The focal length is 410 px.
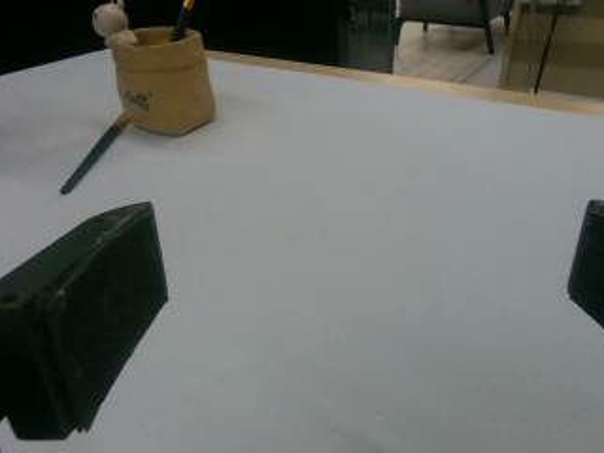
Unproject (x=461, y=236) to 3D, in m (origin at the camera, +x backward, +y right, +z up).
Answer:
(-0.230, 0.092, -0.006)

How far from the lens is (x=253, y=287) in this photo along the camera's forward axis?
215 mm

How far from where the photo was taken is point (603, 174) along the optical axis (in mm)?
268

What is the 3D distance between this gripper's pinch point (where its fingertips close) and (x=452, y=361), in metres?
0.086

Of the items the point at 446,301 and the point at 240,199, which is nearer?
the point at 446,301

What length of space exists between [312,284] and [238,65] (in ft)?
1.429

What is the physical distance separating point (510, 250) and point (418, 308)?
70mm

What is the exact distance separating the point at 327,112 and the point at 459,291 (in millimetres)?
256

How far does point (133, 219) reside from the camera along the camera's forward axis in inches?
3.14

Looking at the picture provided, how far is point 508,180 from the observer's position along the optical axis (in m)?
0.274

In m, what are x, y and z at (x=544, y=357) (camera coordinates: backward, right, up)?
(-0.161, 0.101, -0.055)

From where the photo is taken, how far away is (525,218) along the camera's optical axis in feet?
0.780

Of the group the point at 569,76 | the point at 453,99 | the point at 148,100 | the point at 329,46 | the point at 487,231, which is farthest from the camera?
the point at 329,46

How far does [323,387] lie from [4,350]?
4.98 inches

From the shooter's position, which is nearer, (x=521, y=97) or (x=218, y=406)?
(x=218, y=406)

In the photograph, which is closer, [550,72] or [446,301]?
[446,301]

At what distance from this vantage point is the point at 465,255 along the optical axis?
217 millimetres

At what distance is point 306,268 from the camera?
22.2cm

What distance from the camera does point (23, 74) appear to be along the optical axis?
59.4 cm

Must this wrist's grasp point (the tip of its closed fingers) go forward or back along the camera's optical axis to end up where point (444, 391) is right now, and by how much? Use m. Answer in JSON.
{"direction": "forward", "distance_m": 0.045}

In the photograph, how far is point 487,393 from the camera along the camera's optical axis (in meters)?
0.152

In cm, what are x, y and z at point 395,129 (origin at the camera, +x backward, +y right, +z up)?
(-35.7, 8.3, 8.6)

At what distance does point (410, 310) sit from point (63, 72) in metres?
0.599

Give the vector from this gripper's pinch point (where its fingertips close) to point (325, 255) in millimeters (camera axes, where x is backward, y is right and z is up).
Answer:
(-118, -5, -10)

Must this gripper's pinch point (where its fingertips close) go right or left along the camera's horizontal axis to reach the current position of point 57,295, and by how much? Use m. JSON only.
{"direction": "left", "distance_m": 0.052}

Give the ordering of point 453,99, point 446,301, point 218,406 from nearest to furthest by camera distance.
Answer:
1. point 218,406
2. point 446,301
3. point 453,99
